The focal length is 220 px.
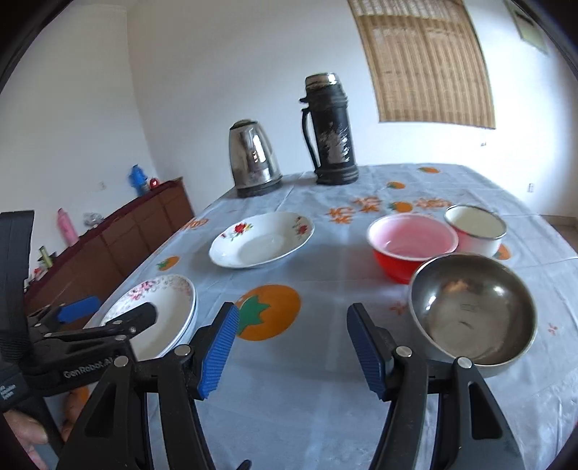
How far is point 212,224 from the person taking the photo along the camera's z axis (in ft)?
1.799

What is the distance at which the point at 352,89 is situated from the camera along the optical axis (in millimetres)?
1413

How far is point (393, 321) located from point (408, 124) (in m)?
1.871

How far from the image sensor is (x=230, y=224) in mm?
521

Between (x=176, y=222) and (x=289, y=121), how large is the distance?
160.9cm

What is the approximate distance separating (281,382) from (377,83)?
2.018 meters

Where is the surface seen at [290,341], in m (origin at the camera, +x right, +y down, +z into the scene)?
(-0.001, 0.095, 0.213)

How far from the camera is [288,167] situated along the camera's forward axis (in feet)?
6.395

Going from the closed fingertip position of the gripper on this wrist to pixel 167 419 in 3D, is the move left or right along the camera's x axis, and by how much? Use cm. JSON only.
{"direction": "left", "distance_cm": 3.6}

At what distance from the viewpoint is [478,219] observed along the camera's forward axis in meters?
0.262

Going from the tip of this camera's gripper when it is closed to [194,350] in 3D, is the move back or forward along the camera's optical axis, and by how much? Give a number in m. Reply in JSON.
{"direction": "back", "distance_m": 0.054}

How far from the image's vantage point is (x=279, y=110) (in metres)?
1.665

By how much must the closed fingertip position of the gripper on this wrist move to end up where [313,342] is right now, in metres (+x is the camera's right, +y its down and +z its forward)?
(0.021, 0.056, 0.078)

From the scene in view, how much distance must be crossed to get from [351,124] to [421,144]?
0.629 m

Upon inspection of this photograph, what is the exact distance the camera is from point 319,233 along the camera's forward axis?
15.36 inches

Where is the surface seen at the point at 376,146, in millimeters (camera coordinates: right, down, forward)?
(722, -864, 1629)

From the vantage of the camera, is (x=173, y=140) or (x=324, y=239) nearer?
(x=324, y=239)

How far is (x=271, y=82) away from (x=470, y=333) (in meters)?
2.079

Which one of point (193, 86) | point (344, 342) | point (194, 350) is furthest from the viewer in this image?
point (193, 86)

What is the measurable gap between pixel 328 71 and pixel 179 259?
183.0 centimetres

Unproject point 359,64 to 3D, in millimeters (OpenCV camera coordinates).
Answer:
(552, -1491, 1264)

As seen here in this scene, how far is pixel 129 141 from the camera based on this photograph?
1888 millimetres

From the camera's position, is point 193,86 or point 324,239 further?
point 193,86

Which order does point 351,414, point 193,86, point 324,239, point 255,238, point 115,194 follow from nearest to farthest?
1. point 351,414
2. point 324,239
3. point 255,238
4. point 193,86
5. point 115,194

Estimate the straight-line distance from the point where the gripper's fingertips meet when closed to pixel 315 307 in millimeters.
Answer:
124

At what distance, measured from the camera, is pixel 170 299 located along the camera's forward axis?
28.8cm

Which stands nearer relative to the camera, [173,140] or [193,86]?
[193,86]
